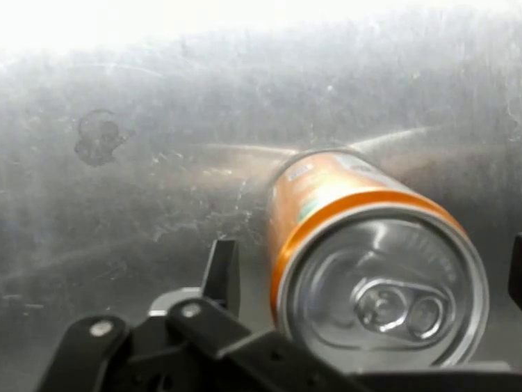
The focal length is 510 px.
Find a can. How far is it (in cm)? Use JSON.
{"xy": [381, 279], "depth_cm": 13.2}
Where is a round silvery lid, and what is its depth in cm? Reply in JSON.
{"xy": [384, 310], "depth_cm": 13.3}
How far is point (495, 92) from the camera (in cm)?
21.5
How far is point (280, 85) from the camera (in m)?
0.21
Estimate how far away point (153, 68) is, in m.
0.20
